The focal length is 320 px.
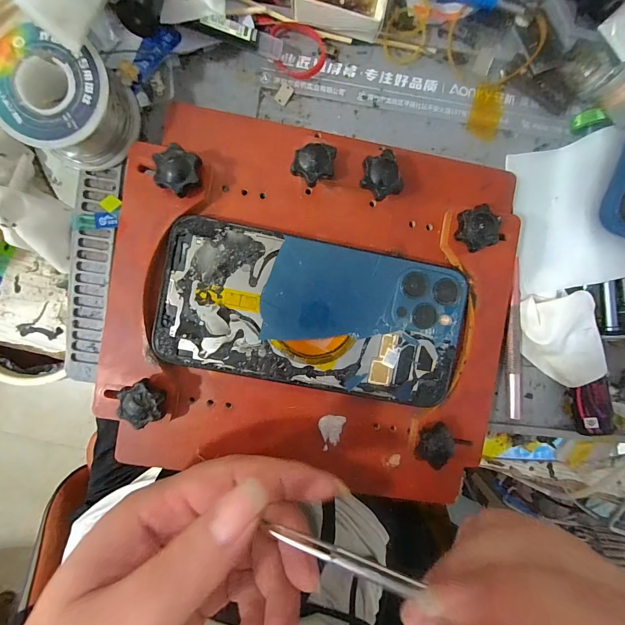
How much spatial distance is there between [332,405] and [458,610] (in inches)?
3.81

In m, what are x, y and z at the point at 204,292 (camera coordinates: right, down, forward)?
(-0.056, -0.011, 0.168)

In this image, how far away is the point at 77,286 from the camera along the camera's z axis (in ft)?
0.593

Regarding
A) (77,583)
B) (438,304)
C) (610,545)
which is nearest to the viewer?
(77,583)

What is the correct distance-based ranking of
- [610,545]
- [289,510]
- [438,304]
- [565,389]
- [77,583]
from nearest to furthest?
[77,583], [289,510], [438,304], [565,389], [610,545]

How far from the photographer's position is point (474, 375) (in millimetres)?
180

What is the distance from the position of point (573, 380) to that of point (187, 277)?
0.230m

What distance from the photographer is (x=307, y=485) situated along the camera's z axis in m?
0.146

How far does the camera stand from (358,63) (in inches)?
7.26

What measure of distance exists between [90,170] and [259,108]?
0.100 metres

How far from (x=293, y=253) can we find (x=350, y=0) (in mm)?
137

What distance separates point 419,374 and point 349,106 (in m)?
0.158

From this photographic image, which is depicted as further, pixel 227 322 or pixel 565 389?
pixel 565 389

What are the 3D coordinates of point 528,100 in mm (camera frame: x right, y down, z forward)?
(128, -125, 190)

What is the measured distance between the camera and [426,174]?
0.591 feet

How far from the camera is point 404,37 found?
180 mm

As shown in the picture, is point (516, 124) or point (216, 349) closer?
point (216, 349)

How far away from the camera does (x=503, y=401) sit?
7.87 inches

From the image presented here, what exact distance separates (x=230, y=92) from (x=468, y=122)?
140mm

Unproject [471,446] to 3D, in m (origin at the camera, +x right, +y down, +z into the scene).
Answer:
(0.090, 0.077, 0.184)

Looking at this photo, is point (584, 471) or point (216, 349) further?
point (584, 471)

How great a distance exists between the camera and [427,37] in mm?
183

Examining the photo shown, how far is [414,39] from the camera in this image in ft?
0.591
